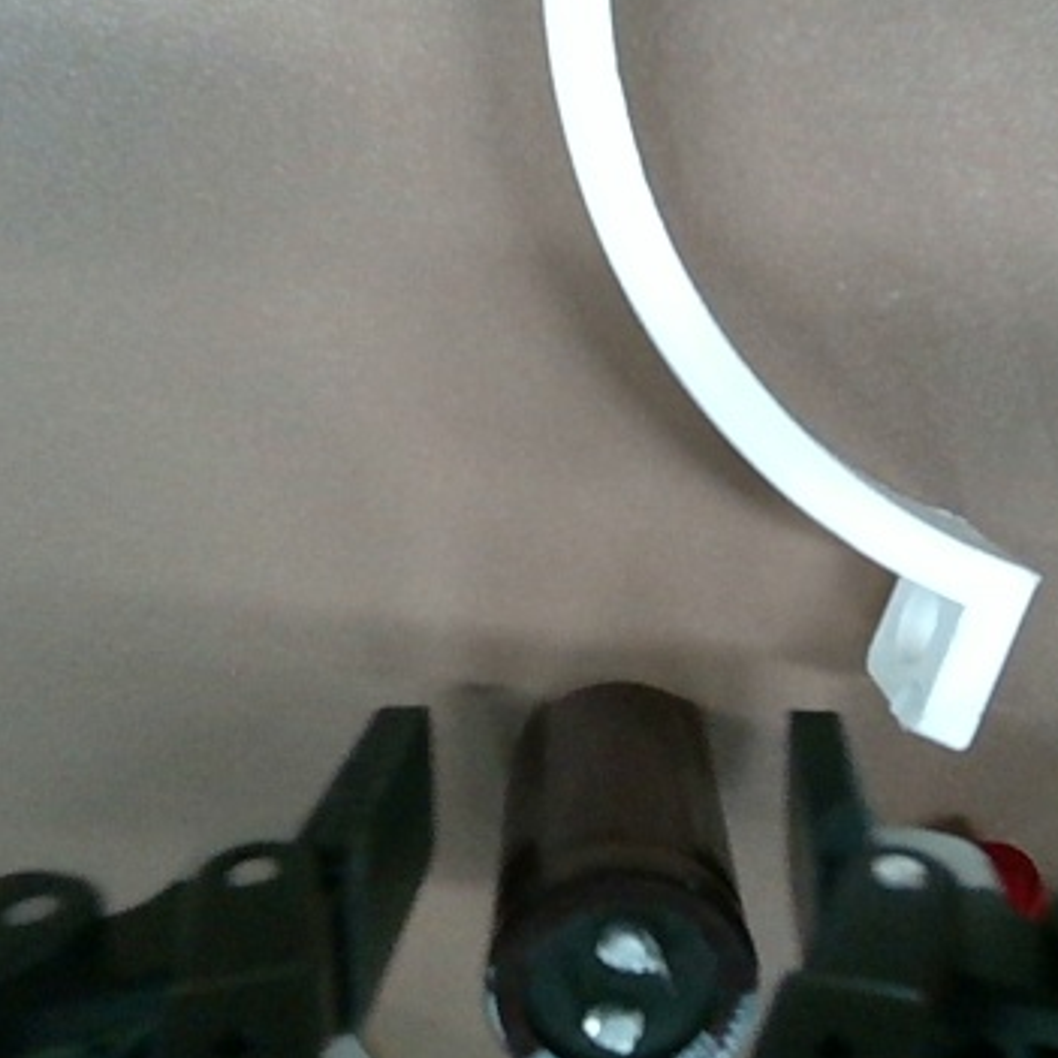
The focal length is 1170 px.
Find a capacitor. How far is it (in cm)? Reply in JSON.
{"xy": [616, 863], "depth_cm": 12.5}
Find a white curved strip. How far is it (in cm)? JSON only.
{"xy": [640, 272], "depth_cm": 12.9}
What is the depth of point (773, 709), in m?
0.166
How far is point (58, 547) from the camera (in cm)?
15.5
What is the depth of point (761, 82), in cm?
15.0
